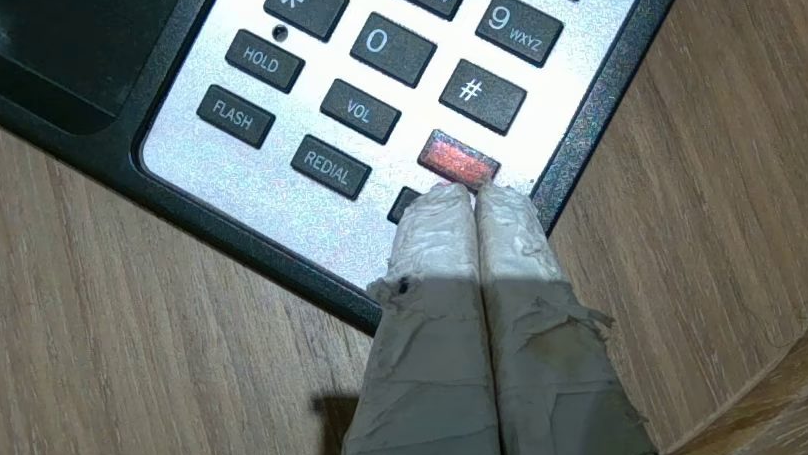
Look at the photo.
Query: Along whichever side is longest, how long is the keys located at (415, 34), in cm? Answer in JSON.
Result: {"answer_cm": 1.5}
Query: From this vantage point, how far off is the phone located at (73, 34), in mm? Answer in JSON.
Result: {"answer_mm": 140}
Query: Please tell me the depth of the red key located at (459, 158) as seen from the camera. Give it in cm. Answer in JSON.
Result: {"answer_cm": 12.7}
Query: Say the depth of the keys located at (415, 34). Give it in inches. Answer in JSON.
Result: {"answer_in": 5.0}
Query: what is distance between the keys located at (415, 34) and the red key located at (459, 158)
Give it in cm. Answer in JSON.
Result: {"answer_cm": 2.6}
